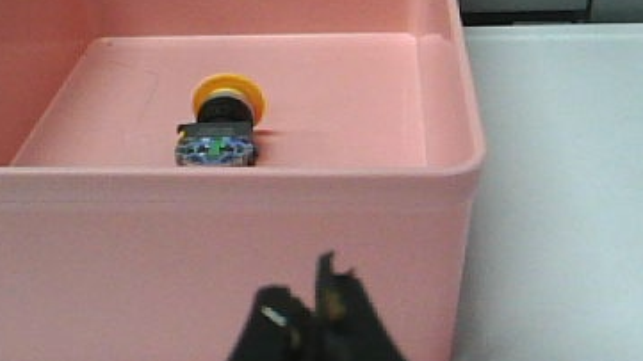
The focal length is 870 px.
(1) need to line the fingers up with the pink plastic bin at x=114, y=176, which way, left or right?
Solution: Left
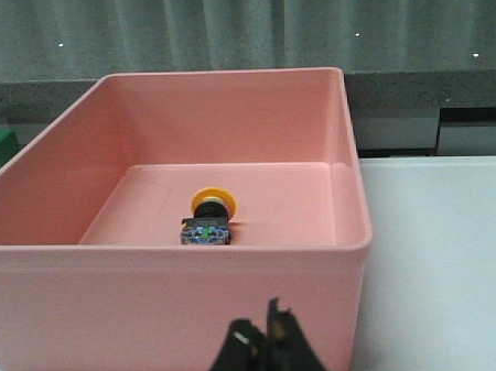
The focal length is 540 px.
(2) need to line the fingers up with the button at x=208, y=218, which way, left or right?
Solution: Left
